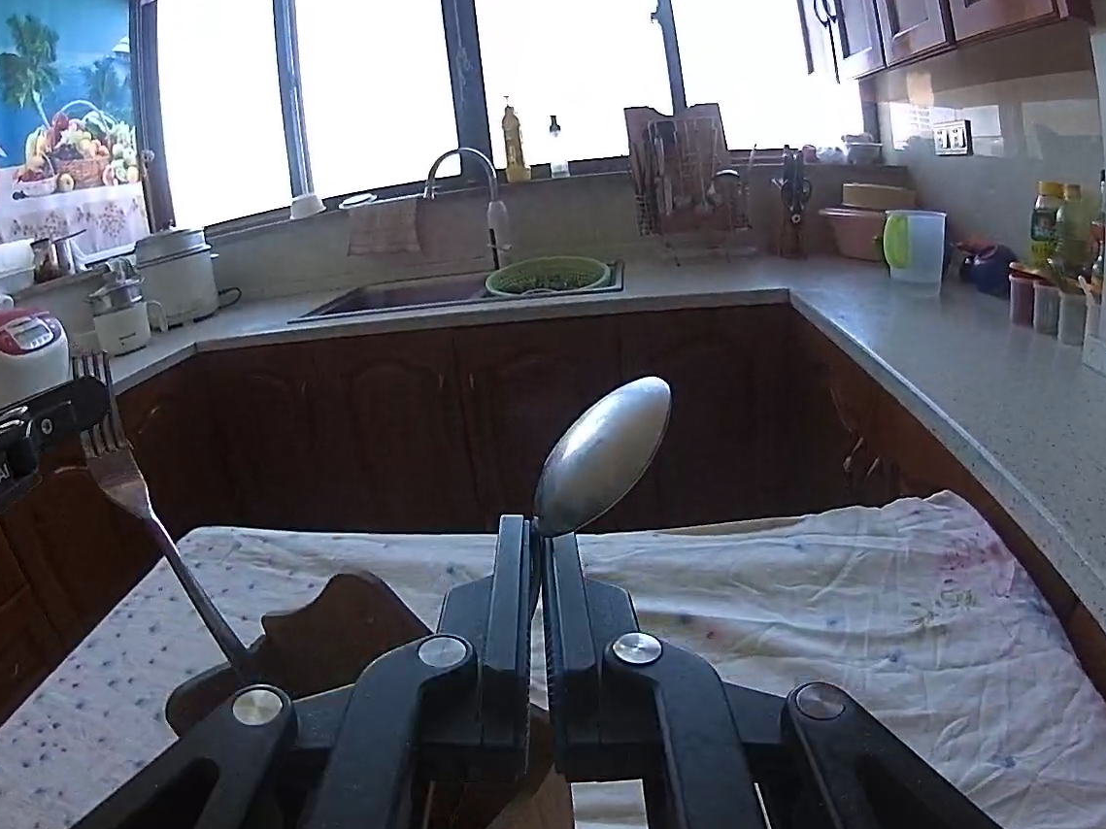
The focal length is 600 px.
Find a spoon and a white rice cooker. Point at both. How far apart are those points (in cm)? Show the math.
Spoon: pixel (603, 454), depth: about 11.8 cm
White rice cooker: pixel (172, 261), depth: about 158.7 cm
Gap across the image: about 117.0 cm
Depth gap = 158.7 - 11.8 = 146.9 cm
Straight-line distance = sqrt(gap across the image^2 + depth gap^2) = sqrt(117.0^2 + 146.9^2) = 187.8 cm
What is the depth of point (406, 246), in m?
1.754
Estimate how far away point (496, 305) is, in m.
1.252
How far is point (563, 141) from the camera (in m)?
1.765
